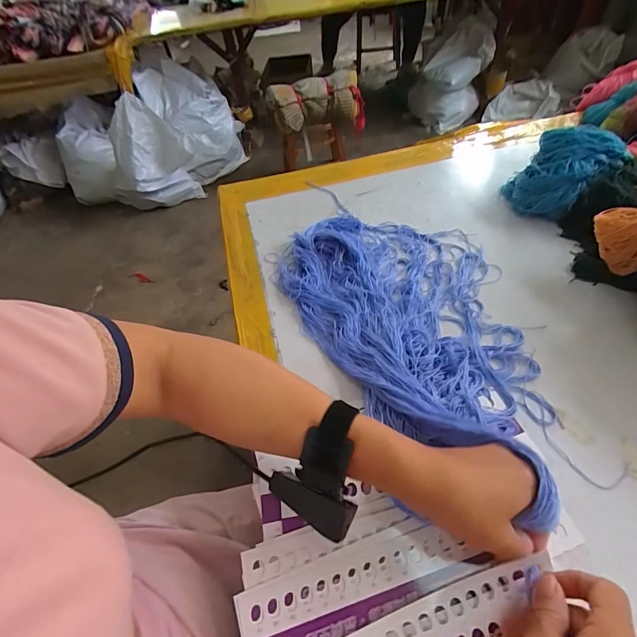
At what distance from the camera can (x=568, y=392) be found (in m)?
0.405

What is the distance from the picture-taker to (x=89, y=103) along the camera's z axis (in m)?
2.024

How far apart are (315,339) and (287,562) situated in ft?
0.795

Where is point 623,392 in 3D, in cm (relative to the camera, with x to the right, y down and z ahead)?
(32.7, 7.9, 40.0)

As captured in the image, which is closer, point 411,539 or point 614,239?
point 411,539

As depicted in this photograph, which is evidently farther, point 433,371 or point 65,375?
point 433,371

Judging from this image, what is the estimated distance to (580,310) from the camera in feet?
1.562

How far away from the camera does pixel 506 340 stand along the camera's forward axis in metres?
0.447

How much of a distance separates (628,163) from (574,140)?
8.1 cm

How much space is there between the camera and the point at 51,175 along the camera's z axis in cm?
203.2

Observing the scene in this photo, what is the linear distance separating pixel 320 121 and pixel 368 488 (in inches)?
71.48

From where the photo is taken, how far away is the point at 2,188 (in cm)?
215.4

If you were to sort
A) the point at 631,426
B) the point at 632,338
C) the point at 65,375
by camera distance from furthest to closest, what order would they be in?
the point at 632,338, the point at 631,426, the point at 65,375

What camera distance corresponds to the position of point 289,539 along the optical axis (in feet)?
1.058

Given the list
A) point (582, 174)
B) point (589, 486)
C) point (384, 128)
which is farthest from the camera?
point (384, 128)

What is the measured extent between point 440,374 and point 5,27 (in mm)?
2491

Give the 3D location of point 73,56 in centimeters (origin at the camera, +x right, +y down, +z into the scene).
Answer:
(-111.3, -119.2, 170.2)

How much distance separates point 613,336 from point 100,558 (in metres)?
0.541

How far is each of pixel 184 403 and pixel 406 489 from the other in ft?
0.579

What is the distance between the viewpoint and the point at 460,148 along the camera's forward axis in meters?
0.773

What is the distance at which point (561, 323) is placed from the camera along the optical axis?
1.523ft

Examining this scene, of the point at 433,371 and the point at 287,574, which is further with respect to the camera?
the point at 433,371

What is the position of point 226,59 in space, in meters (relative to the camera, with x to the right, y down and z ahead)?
(-0.480, -1.348, 1.949)
